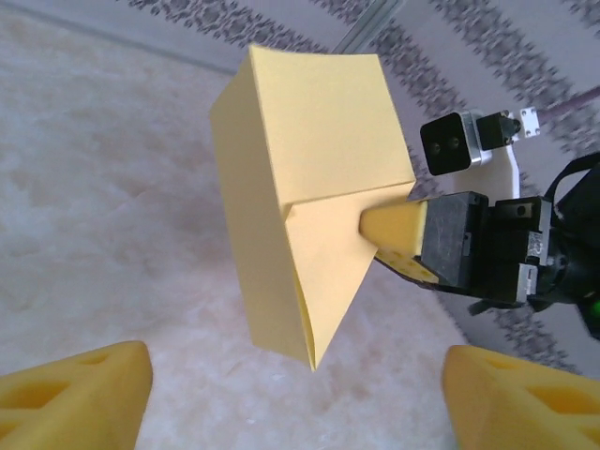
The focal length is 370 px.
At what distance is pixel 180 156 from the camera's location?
1.511 feet

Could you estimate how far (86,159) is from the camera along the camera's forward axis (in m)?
0.366

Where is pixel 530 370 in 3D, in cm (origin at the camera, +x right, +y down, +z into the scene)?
(4.9, 3.0, 7.6)

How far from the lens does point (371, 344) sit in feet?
1.605

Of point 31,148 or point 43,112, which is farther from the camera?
point 43,112

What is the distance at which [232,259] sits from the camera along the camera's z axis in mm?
416

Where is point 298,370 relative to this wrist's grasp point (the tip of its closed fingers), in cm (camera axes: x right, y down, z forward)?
(0.4, 11.5, 29.2)

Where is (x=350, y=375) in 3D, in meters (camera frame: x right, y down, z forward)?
(0.066, 0.173, 0.431)

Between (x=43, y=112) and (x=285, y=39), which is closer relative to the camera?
(x=43, y=112)

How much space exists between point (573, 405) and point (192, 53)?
69.0 centimetres

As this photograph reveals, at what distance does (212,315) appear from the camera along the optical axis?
0.357m

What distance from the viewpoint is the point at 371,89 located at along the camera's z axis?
0.811 feet

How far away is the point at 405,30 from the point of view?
0.764 m

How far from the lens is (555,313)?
64.7 cm

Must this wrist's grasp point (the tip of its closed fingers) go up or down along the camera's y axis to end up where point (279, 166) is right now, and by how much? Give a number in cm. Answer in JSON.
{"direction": "up", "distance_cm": 7.0}

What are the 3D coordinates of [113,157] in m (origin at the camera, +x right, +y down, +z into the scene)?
(-0.192, -0.076, 0.391)

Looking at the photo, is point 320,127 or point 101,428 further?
point 320,127

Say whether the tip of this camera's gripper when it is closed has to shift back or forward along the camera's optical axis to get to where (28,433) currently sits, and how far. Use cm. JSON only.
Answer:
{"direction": "back", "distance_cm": 3.8}

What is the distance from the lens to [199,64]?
63.1 cm

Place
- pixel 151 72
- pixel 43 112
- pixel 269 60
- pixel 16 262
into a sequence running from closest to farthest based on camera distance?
pixel 269 60, pixel 16 262, pixel 43 112, pixel 151 72

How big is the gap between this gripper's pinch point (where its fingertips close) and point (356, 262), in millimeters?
136

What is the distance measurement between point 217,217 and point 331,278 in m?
0.255

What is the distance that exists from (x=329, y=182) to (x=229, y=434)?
0.739ft

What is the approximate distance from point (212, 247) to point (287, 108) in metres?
0.225

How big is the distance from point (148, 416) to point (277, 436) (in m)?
0.118

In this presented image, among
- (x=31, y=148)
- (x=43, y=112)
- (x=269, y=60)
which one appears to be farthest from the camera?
(x=43, y=112)

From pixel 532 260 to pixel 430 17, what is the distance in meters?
0.687
